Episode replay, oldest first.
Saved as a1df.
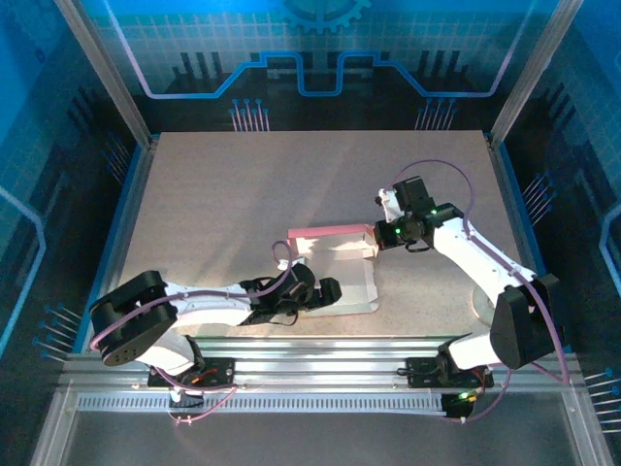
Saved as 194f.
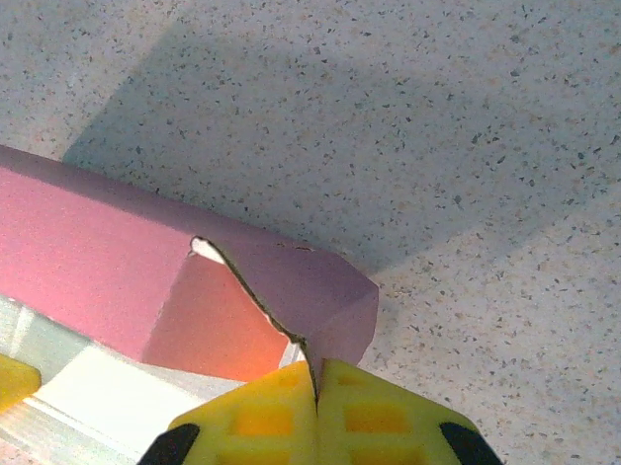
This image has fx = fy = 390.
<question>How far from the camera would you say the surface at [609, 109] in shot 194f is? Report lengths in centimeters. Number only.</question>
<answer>17.9</answer>
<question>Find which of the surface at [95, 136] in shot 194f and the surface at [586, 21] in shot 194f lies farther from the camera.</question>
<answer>surface at [95, 136] in shot 194f</answer>
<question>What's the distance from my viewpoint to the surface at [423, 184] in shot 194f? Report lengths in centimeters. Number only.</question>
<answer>19.8</answer>
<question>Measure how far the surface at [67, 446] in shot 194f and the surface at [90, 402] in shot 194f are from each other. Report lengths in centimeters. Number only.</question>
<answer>3.5</answer>
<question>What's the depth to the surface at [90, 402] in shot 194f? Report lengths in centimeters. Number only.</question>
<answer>24.1</answer>
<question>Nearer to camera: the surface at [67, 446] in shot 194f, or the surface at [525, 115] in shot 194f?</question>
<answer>surface at [525, 115] in shot 194f</answer>
